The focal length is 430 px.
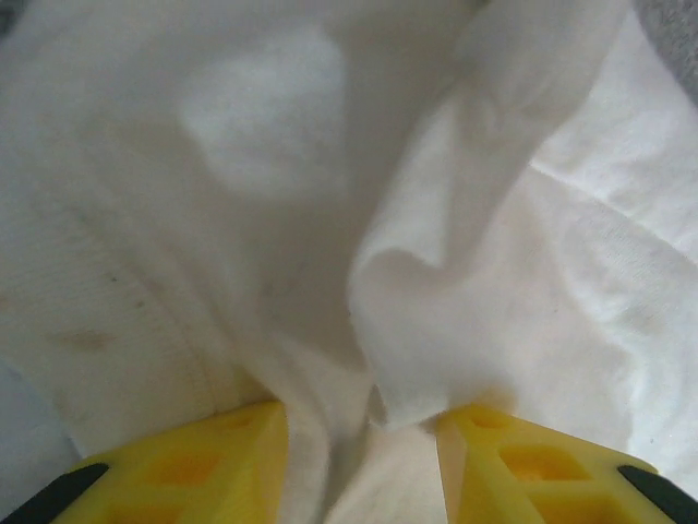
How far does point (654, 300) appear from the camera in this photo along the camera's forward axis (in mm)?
122

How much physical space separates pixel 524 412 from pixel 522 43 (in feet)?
0.29

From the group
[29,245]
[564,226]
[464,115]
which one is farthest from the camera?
[564,226]

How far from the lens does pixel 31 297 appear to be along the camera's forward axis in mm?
64

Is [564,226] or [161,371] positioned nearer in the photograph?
[161,371]

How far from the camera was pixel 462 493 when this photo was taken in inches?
2.87

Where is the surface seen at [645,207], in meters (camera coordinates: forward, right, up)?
(0.113, 0.078, 0.015)

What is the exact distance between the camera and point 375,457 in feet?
0.34

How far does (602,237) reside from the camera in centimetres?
11.0

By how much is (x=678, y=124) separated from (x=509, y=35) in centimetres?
6.2

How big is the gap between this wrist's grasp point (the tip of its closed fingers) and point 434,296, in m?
0.03

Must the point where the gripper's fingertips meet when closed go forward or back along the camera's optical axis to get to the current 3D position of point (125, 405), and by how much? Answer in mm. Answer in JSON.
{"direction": "back", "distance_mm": 17}

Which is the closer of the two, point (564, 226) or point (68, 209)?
point (68, 209)

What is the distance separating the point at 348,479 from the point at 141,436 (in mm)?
49

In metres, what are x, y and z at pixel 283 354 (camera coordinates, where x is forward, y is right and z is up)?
(0.086, -0.014, -0.018)

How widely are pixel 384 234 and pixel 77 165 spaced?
0.05 metres

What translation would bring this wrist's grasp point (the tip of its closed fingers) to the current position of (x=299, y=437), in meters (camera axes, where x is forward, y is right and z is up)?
(0.001, -0.013, -0.003)

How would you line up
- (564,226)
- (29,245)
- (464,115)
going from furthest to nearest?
(564,226)
(464,115)
(29,245)

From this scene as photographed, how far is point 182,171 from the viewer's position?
2.64 inches

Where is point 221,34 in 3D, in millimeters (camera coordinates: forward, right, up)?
(63, -20, 34)

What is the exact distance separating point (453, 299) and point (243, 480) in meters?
0.06

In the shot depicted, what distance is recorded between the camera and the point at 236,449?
6.9 centimetres

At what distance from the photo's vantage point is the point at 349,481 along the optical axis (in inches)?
4.00

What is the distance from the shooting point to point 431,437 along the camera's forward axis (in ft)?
0.35

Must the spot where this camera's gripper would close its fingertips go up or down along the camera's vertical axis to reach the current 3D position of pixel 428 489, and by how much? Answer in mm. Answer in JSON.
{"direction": "down", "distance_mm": 26}

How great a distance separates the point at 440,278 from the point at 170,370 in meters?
0.06
